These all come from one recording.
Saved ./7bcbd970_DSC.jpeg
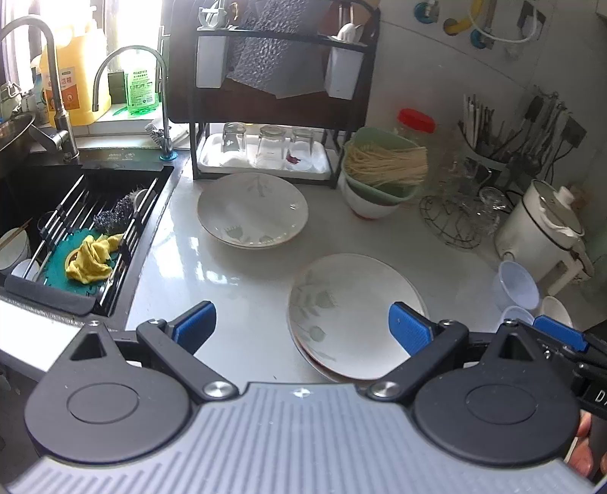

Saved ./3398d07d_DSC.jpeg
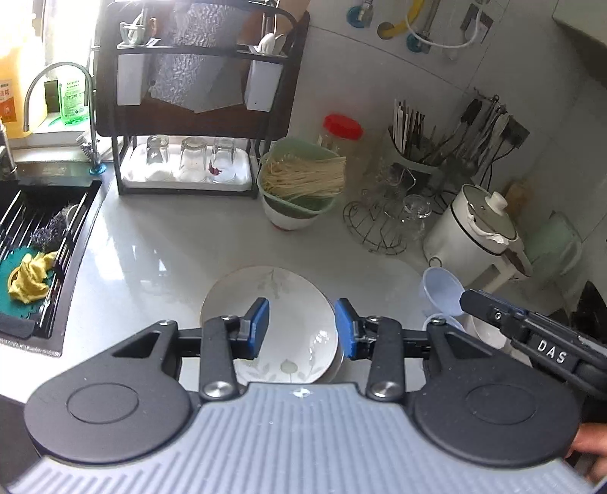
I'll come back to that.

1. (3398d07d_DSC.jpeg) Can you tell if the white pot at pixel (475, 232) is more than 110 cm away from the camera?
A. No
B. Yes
A
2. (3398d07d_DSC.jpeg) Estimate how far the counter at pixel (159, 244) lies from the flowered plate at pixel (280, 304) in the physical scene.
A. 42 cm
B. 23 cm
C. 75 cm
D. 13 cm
B
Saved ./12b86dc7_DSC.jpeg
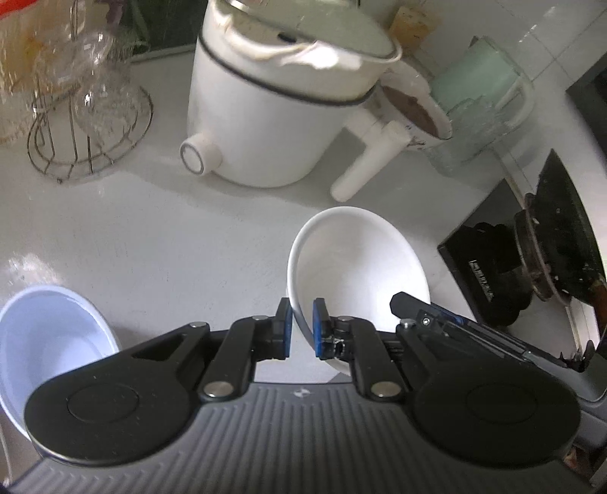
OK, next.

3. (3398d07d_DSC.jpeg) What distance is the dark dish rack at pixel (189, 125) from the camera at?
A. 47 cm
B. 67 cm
A
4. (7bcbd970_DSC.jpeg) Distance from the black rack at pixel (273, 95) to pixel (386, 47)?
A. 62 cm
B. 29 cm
B
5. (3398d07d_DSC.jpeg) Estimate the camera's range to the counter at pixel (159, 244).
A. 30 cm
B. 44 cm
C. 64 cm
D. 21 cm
B
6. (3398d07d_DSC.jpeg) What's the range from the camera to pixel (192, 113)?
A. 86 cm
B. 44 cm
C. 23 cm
B
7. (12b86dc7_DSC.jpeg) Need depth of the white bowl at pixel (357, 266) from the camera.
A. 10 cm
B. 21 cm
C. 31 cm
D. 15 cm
B
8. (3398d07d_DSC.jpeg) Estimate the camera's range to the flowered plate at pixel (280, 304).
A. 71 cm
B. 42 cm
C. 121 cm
B
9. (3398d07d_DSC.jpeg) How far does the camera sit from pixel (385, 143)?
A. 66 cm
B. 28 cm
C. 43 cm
A
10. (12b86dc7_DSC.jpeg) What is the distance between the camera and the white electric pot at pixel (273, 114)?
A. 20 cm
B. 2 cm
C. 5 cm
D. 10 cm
A
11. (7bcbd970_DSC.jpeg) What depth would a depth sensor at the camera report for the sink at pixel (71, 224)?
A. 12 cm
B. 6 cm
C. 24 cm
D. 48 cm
D
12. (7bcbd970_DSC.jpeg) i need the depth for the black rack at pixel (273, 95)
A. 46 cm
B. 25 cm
A
